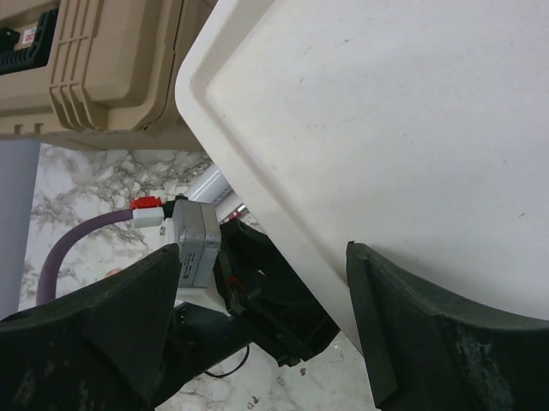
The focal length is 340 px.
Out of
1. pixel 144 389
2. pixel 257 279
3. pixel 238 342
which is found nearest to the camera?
pixel 144 389

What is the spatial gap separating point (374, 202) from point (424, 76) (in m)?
0.060

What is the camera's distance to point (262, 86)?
0.619 ft

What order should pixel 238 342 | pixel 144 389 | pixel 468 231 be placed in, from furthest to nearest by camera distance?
pixel 238 342
pixel 468 231
pixel 144 389

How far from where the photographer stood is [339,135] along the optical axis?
0.535ft

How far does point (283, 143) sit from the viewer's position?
0.177 meters

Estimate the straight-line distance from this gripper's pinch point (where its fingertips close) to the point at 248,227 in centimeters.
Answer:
12.9

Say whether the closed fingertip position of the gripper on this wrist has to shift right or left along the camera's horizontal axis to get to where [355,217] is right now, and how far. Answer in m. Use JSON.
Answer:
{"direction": "right", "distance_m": 0.042}

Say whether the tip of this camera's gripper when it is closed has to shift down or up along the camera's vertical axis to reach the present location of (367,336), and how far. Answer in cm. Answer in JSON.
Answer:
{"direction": "down", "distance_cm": 2.6}

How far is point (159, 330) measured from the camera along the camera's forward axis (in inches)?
4.81

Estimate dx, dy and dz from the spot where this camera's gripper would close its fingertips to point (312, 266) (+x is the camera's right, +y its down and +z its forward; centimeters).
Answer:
(2.2, 0.7, 0.3)

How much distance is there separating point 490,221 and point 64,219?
0.741 m

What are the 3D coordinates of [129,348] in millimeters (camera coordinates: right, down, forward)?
(-43, 41, 97)

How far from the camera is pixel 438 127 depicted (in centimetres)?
14.2

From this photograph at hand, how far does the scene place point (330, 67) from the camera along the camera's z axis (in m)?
0.170

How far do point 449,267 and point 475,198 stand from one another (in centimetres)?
2.9

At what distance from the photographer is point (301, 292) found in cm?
23.9

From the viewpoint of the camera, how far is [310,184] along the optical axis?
6.58 inches

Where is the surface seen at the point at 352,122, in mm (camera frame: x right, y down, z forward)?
(36, -41, 161)

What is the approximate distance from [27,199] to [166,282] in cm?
83.3

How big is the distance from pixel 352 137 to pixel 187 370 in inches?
8.03

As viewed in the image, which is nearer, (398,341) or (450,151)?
(398,341)

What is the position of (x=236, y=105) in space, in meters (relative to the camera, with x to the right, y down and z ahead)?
(-0.024, -0.059, 0.195)

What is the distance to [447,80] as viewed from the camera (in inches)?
5.59

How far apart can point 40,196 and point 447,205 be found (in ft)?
2.702

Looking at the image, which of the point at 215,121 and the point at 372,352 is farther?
the point at 215,121

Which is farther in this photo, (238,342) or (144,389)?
(238,342)
